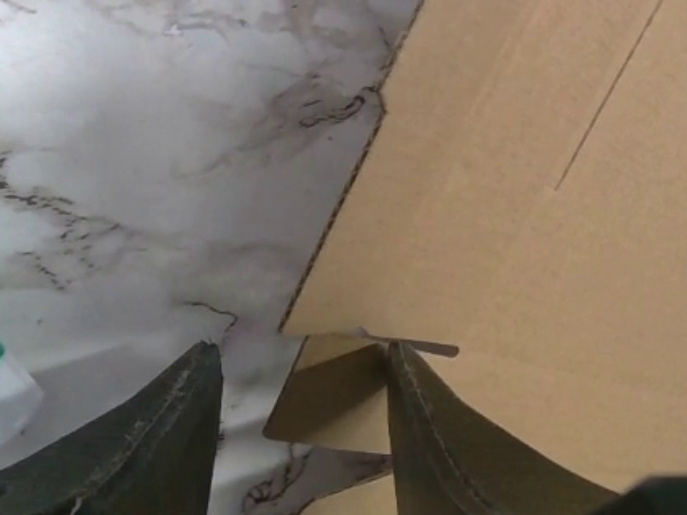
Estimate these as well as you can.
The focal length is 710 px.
If I'm looking through this camera, how far away is the surface at (58, 415)? Roughly is fine.
Around 15 cm.
If I'm looking through this camera, how far away is the surface at (263, 407)? Roughly is fine.
Around 18 cm.
If I'm looking through this camera, how far away is the surface at (79, 110)? Roughly is fine.
Around 15 cm.
If I'm looking through this camera, how far away is the surface at (669, 269)? Roughly is fine.
Around 21 cm.
